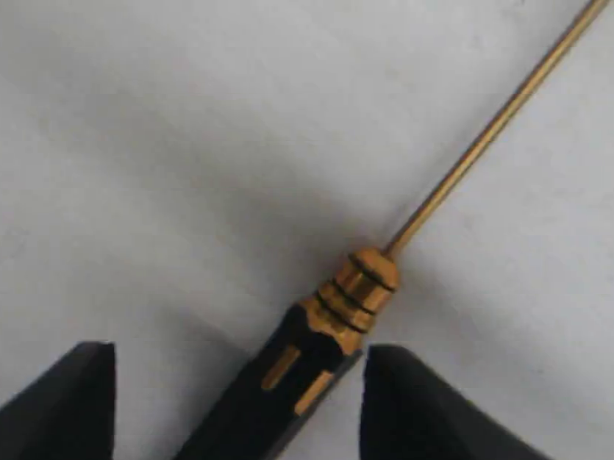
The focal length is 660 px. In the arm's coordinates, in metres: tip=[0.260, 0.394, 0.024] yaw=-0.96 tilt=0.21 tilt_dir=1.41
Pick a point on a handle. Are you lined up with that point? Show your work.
Handle: at (270, 407)
Going straight down, the gripper lands at: (258, 328)
Offset right in the picture ~ 0.005 m
Offset up in the picture ~ -0.012 m
Picture right, in the arm's axes = (cos(yaw), sin(yaw)) = (cos(-0.96), sin(-0.96)) = (0.574, -0.819)
Picture up, in the arm's axes = (-sin(yaw), cos(yaw)) = (0.819, 0.574)
Move = offset right * picture right + offset up * picture up = 0.005 * (0.574, -0.819) + (-0.012) * (0.819, 0.574) = (-0.007, -0.011) m
Target = tip + move = (0.260, 0.394) + (-0.007, -0.011) = (0.253, 0.383) m
Length of the move = sqrt((-0.007)**2 + (-0.011)**2) = 0.013 m
Lined up (within 0.02 m)? 0.013 < 0.02, so yes
